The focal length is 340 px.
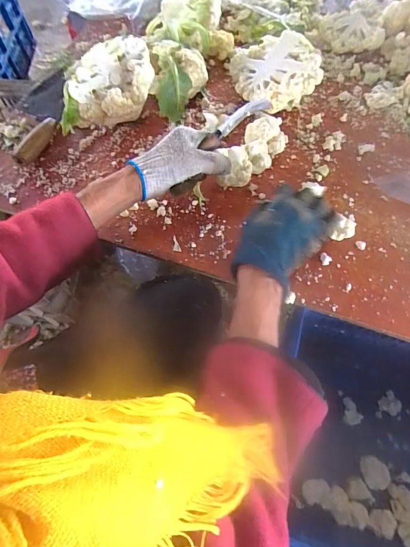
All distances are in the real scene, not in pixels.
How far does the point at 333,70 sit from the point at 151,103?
1.148 ft

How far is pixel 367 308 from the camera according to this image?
44.5cm

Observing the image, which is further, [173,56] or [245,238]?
[173,56]

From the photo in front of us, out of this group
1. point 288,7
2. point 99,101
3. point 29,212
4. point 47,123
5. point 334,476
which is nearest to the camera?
point 29,212

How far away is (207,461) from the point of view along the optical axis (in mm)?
168

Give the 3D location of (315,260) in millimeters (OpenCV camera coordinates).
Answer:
(152, -18, 473)

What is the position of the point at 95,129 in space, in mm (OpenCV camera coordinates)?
(-189, -246, 588)

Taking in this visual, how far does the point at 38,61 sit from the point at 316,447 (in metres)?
1.474

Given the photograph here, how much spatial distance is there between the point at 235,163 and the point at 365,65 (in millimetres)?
388

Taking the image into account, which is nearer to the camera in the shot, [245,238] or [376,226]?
[245,238]

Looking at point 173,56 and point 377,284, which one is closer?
point 377,284

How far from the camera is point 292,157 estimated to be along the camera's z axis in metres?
0.553

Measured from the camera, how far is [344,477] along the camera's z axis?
635mm

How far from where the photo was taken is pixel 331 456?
0.661m

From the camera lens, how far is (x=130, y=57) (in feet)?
1.757

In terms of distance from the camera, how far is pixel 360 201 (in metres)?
0.513

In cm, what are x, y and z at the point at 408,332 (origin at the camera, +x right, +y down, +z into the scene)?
(25.5, 7.5, 43.1)

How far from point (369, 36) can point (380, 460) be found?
0.785 metres

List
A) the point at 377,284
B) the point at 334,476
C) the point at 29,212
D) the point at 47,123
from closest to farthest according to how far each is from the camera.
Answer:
the point at 29,212, the point at 377,284, the point at 47,123, the point at 334,476

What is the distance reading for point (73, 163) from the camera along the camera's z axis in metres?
0.560

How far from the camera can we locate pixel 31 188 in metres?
0.543

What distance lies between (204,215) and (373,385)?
0.572 meters

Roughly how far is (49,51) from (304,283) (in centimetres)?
134.3
